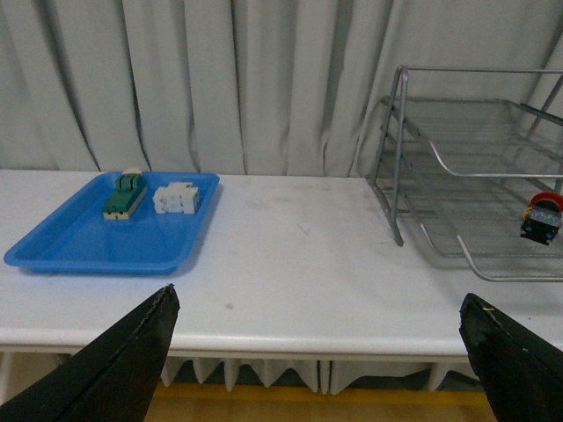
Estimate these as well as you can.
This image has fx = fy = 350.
Prompt: Should you shift left or right to be lined up with the rack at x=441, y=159?
A: left
B: right
Response: B: right

Prompt: Tell me the sideways offset of the button relative to the end effector.
A: right 31.0 cm
B: left 31.0 cm
Response: A: right 31.0 cm

Prompt: would 20 cm of forward travel leave the gripper short of the button
A: Yes
B: No
Response: A: Yes

Prompt: how far till the fingertips are even with the rack
A: 77.2 cm
B: 35.8 cm
Response: B: 35.8 cm

